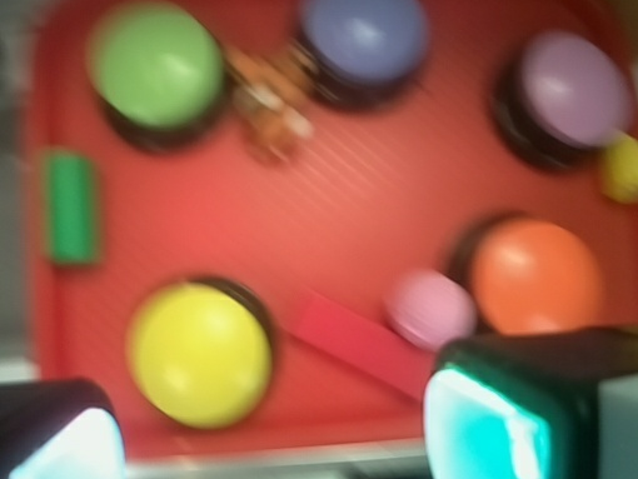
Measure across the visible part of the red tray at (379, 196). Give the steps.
Physical size ≈ 36.4 cm
Edges: (28, 227), (595, 179)
Size in pixels = √((595 - 28)² + (227 - 179)²) = 569 px
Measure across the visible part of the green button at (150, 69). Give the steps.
Physical size ≈ 6.7 cm
Edges: (114, 106), (197, 22)
Size in pixels = √((197 - 114)² + (106 - 22)²) = 118 px
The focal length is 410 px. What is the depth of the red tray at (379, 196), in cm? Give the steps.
Distance from the camera = focal length · physical size / size in pixels = 410 · 36.4 / 569 = 26.2 cm
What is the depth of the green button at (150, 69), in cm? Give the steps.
Distance from the camera = focal length · physical size / size in pixels = 410 · 6.7 / 118 = 23.3 cm
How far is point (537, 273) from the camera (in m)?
0.220
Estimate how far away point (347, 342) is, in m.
0.233
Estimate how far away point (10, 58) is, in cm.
26.7
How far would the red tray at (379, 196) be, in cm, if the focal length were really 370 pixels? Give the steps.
Distance from the camera = focal length · physical size / size in pixels = 370 · 36.4 / 569 = 23.7 cm
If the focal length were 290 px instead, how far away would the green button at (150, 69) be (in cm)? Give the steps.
Distance from the camera = focal length · physical size / size in pixels = 290 · 6.7 / 118 = 16.5 cm
